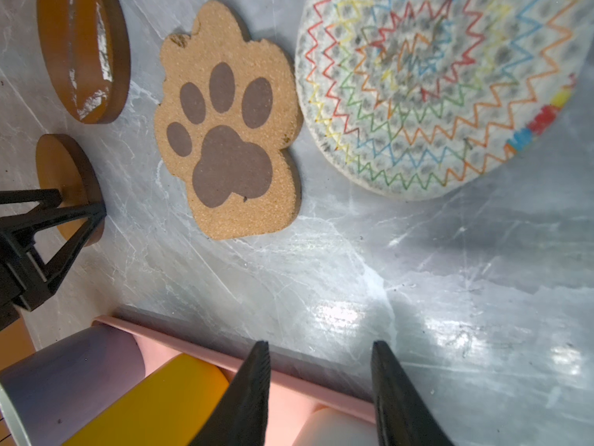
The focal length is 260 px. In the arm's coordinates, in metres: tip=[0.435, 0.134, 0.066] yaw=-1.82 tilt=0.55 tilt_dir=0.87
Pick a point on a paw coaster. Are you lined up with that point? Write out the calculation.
Paw coaster: pixel (224, 119)
Spot straight below the gripper: (368, 287)
Error right in the image ~ -0.085 m
Error up in the image ~ 0.080 m
Image right, in the arm's axes = (cos(yaw), sin(yaw)) = (cos(-1.82), sin(-1.82)) = (-0.247, -0.969)
Image up, in the arm's axes = (-sin(yaw), cos(yaw)) = (0.969, -0.247)
Move = error right * image right + error up * image up = -0.085 * (-0.247, -0.969) + 0.080 * (0.969, -0.247) = (0.099, 0.063) m
Target = tip + move = (0.435, 0.134) + (0.099, 0.063) = (0.534, 0.197) m
Length of the move = sqrt(0.099**2 + 0.063**2) = 0.117 m
Lined up (within 0.02 m)? 0.117 >= 0.02, so no
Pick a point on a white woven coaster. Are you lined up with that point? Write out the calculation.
White woven coaster: pixel (438, 80)
Spot straight below the gripper: (368, 287)
Error right in the image ~ 0.027 m
Error up in the image ~ 0.090 m
Image right, in the arm's axes = (cos(yaw), sin(yaw)) = (cos(-1.82), sin(-1.82)) = (-0.247, -0.969)
Image up, in the arm's axes = (-sin(yaw), cos(yaw)) = (0.969, -0.247)
Move = error right * image right + error up * image up = 0.027 * (-0.247, -0.969) + 0.090 * (0.969, -0.247) = (0.081, -0.048) m
Target = tip + move = (0.435, 0.134) + (0.081, -0.048) = (0.516, 0.086) m
Length of the move = sqrt(0.081**2 + (-0.048)**2) = 0.094 m
Lined up (within 0.02 m)? 0.094 >= 0.02, so no
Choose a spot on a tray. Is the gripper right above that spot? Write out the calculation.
Tray: pixel (185, 347)
Spot straight below the gripper: (368, 287)
Error right in the image ~ -0.148 m
Error up in the image ~ -0.085 m
Image right, in the arm's axes = (cos(yaw), sin(yaw)) = (cos(-1.82), sin(-1.82)) = (-0.247, -0.969)
Image up, in the arm's axes = (-sin(yaw), cos(yaw)) = (0.969, -0.247)
Move = error right * image right + error up * image up = -0.148 * (-0.247, -0.969) + (-0.085) * (0.969, -0.247) = (-0.046, 0.164) m
Target = tip + move = (0.435, 0.134) + (-0.046, 0.164) = (0.389, 0.298) m
Length of the move = sqrt((-0.046)**2 + 0.164**2) = 0.170 m
Lined up (within 0.02 m)? 0.170 >= 0.02, so no
